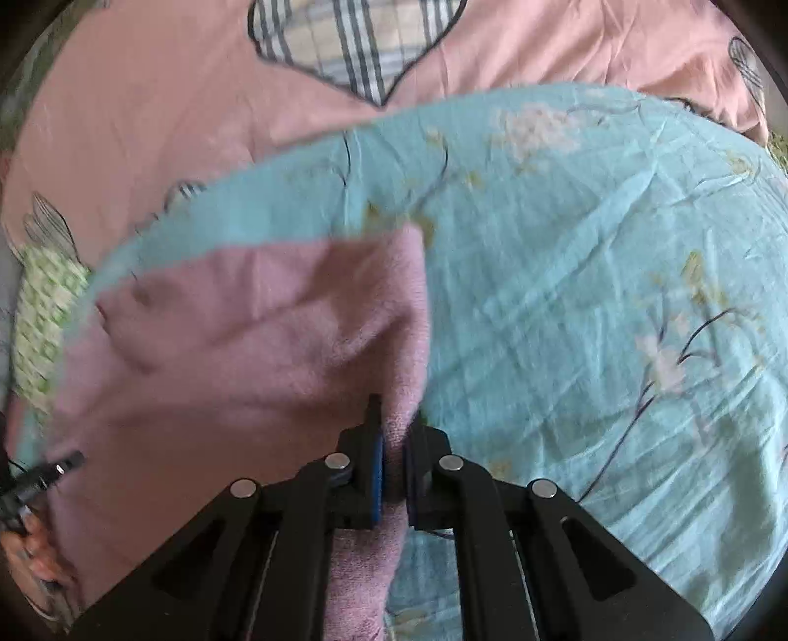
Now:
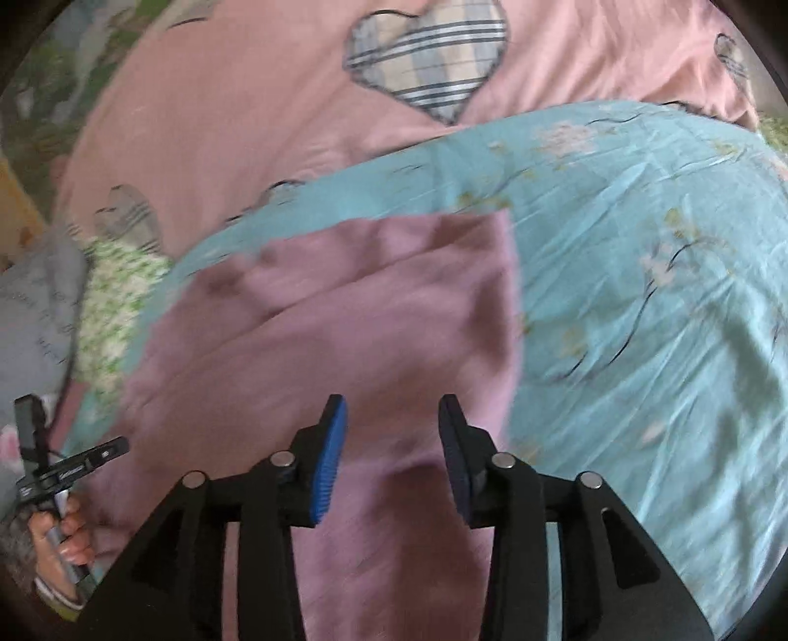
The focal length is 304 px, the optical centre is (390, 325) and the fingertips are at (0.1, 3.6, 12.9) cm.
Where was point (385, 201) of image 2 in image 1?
[276, 216]
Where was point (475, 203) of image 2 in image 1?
[390, 221]
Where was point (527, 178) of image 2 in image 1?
[472, 184]
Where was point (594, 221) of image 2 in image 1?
[576, 264]
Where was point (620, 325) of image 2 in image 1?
[587, 459]
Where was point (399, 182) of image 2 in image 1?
[297, 187]
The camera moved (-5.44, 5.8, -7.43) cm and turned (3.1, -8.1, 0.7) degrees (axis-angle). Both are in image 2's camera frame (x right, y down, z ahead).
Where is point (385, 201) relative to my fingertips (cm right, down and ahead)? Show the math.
In image 1: (276, 216)
Lens distortion: too large to triangulate
Depth ~ 30.4 cm
Right of the camera ~ -0.5 cm
Down from the camera ~ -13.1 cm
From the fingertips = (right, down, depth) - fingertips = (-0.5, -13.1, 30.4) - (0.1, 3.6, 12.9) = (-0.6, -16.7, 17.5) cm
Between the fingers? no
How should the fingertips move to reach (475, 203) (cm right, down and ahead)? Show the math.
In image 1: (390, 221)
Lens distortion: too large to triangulate
Depth ~ 25.3 cm
Right of the camera ~ 7.8 cm
Down from the camera ~ -11.1 cm
From the fingertips = (right, down, depth) - fingertips = (7.8, -11.1, 25.3) - (0.1, 3.6, 12.9) = (7.7, -14.7, 12.4) cm
Between the fingers? no
